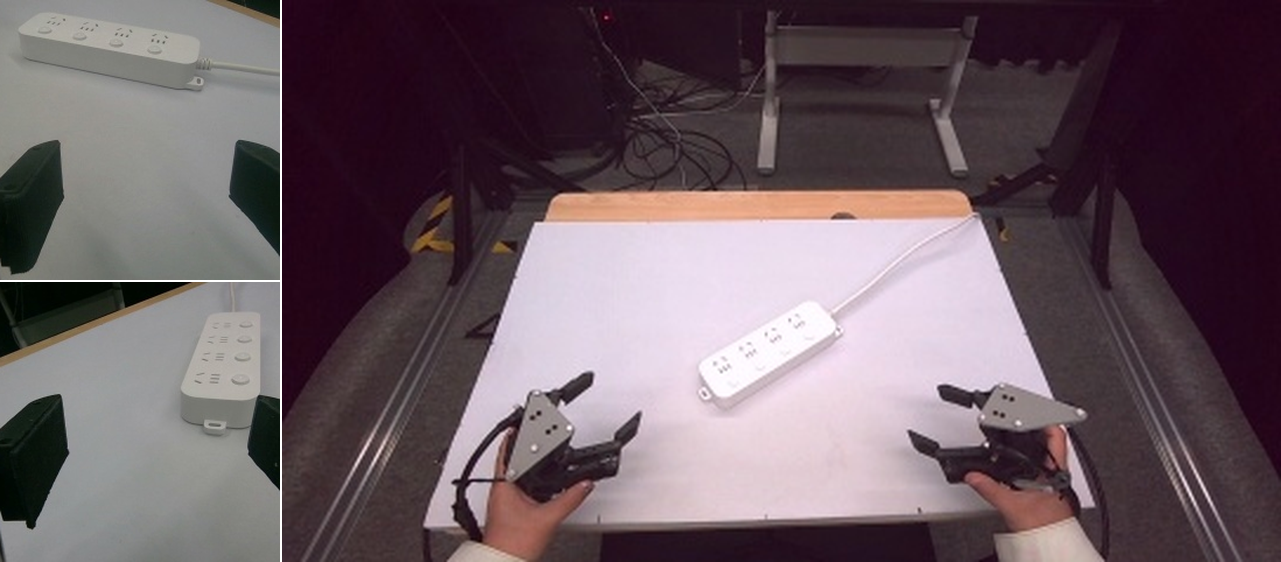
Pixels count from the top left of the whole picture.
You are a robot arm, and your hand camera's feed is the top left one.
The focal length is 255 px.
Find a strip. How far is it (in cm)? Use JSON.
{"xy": [107, 48], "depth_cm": 26.4}
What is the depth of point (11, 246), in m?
0.07
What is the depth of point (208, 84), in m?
0.28
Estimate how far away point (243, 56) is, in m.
0.33
